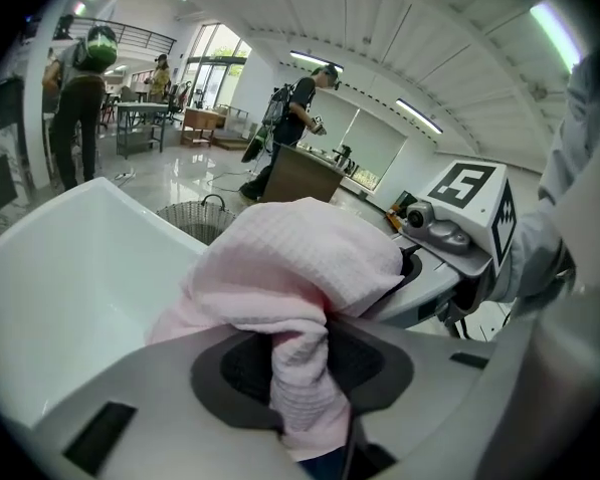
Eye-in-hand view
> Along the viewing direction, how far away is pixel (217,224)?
0.76 m
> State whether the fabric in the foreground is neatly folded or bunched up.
The fabric is bunched up rather than neatly folded.
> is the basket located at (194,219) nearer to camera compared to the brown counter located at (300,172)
yes
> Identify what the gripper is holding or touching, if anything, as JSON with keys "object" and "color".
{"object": "cloth", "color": "pale pink"}
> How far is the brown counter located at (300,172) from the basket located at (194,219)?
0.72 m
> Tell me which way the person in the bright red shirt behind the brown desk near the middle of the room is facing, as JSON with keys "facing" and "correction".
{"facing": "right", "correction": "The person's shirt is dark, not bright red."}
